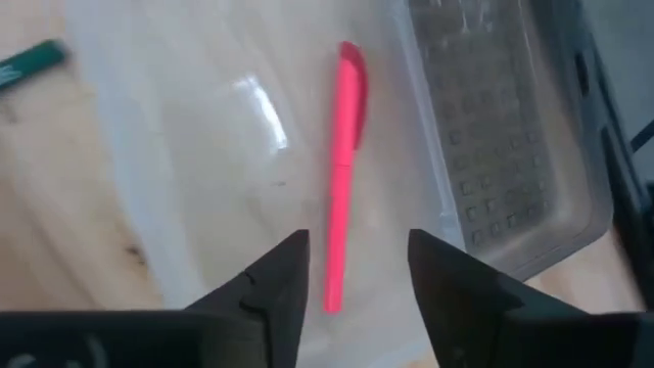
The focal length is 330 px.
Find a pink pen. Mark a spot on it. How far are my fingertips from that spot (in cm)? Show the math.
Where the fingertips would meet: pixel (359, 243), depth ≈ 10.9 cm
Pink pen: pixel (351, 75), depth ≈ 16.7 cm
Forward = object depth - fingertip depth = 16.7 - 10.9 = 5.8 cm
Right of the fingertips ≈ 0.1 cm
Down from the fingertips ≈ -7.5 cm
Distance = √(forward² + right² + down²) = √(5.8² + 0.1² + (-7.5)²) = 9.5 cm
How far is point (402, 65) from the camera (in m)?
0.163
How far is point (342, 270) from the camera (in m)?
0.171
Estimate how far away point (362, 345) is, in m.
0.178
